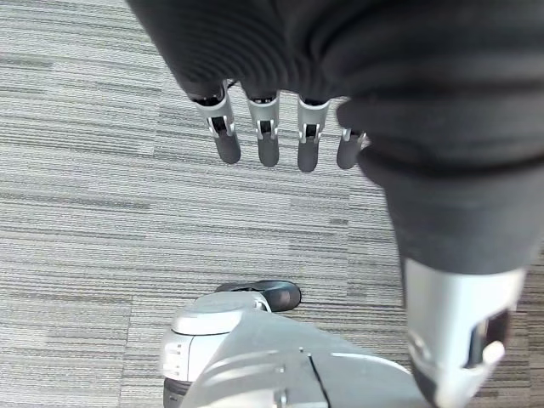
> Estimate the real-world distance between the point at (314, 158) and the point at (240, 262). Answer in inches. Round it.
16 inches
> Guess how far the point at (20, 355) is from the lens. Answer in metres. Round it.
0.52 metres
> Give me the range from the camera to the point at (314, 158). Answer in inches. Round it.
8 inches
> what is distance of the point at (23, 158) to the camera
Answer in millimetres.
561 millimetres
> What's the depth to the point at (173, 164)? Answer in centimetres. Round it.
60 centimetres
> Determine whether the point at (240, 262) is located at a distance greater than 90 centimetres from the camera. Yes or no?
No
